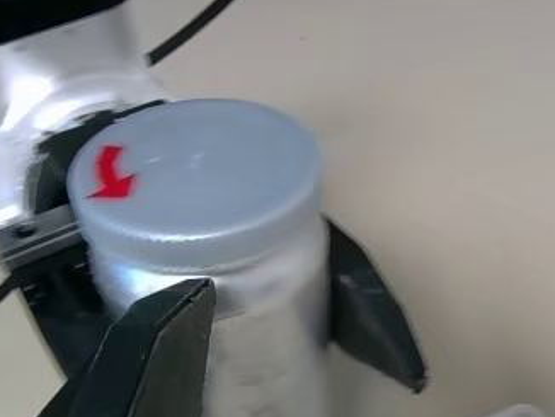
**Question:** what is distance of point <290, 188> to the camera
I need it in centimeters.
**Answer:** 14.0 centimeters

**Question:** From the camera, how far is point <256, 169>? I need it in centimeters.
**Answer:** 14.5 centimeters

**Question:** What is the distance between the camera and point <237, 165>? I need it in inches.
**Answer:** 5.8 inches

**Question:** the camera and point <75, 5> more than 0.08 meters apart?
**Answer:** yes

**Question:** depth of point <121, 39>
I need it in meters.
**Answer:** 0.208 meters

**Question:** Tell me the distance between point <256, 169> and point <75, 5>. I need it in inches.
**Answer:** 3.0 inches

